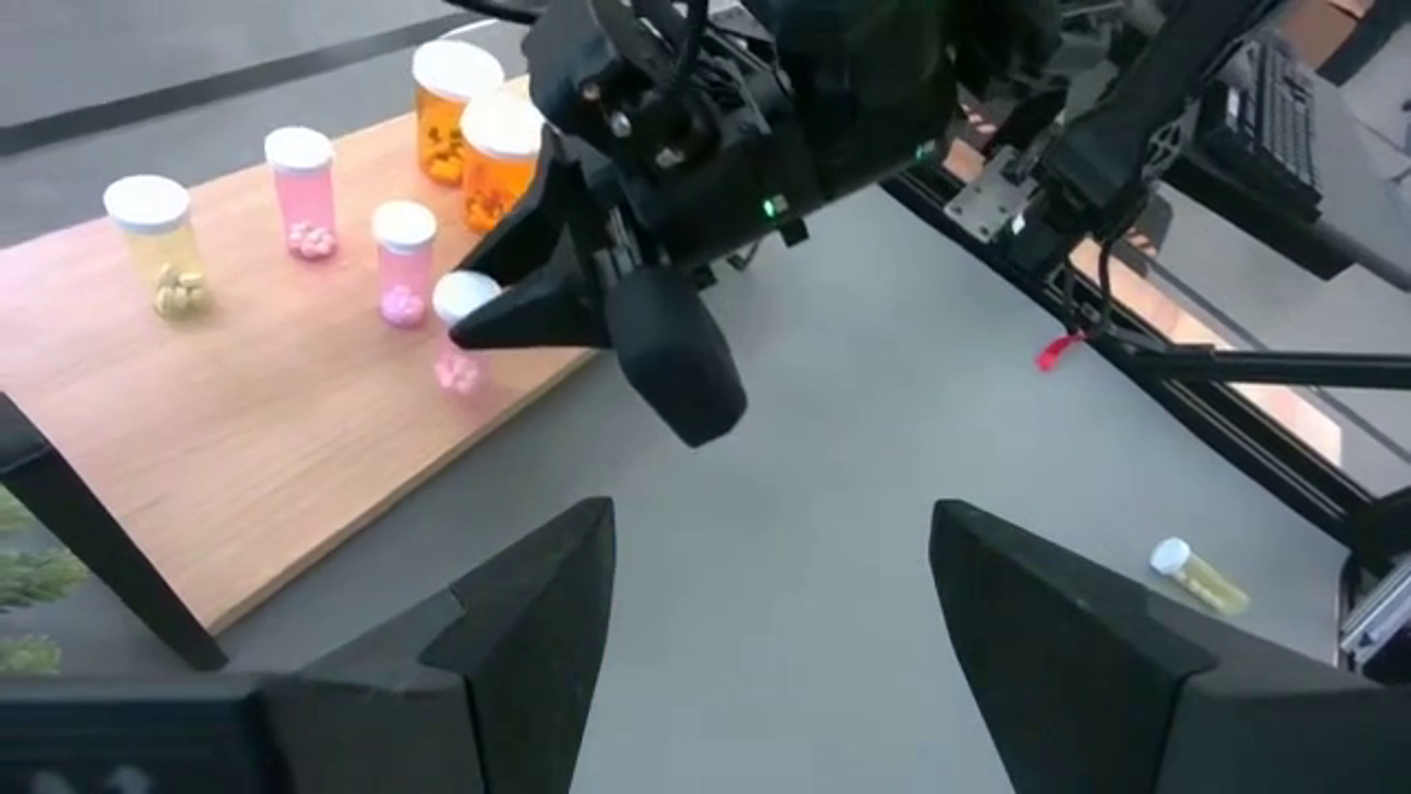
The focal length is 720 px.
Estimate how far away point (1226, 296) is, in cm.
270.9
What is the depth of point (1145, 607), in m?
0.07
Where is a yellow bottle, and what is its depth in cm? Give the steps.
Position in the image: (153, 239)
Opposite edges: (134, 177), (200, 309)
Size in the image = √((200 − 134)² + (309 − 177)²) = 148 px
True size ≈ 6.3 cm
Depth = focal length × true size / size in the image = 720 × 6.3 / 148 = 30.6 cm
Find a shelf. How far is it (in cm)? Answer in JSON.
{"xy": [287, 442], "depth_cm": 30.3}
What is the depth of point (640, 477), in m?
0.41
